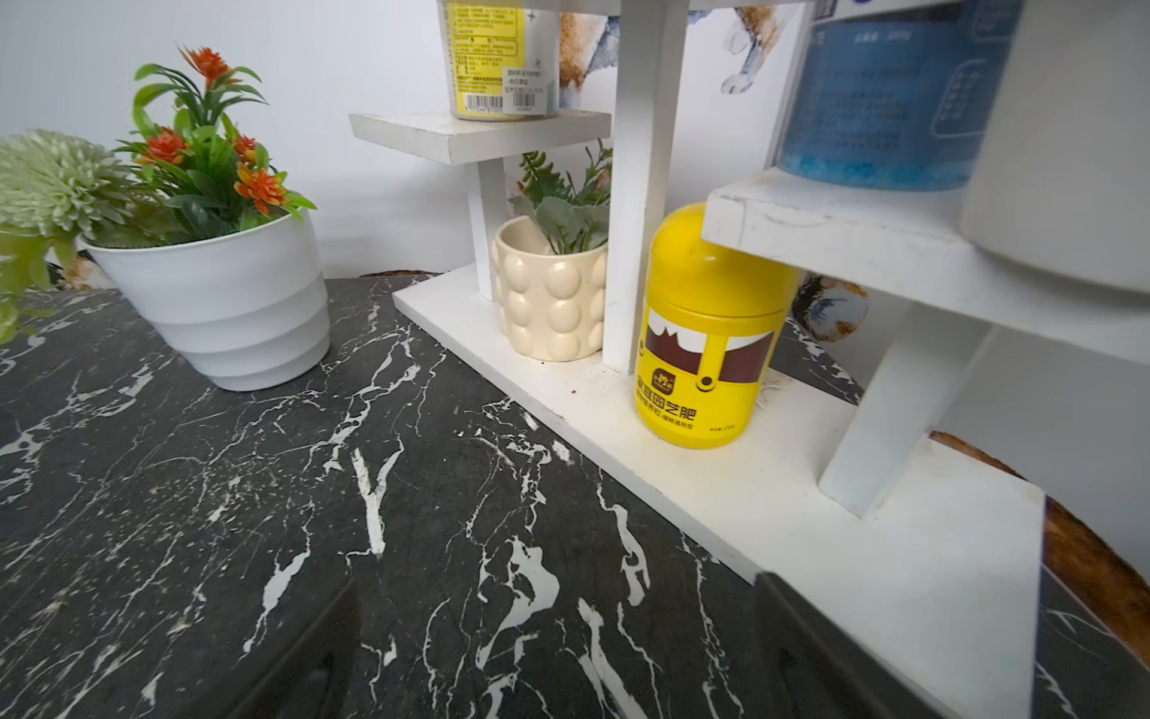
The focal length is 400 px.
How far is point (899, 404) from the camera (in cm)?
17.5
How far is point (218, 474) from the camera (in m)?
0.255
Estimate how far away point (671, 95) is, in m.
0.207
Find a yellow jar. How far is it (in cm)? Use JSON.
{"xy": [716, 305], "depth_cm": 19.2}
